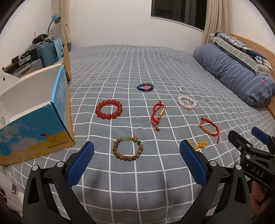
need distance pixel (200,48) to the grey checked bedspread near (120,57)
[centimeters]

82.9cm.

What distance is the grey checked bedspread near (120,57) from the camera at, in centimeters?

79.3cm.

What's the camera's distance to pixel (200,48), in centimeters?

79.7cm.

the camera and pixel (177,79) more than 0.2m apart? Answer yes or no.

Yes.

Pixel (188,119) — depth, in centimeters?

26.7cm.

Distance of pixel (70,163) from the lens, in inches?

2.6in.

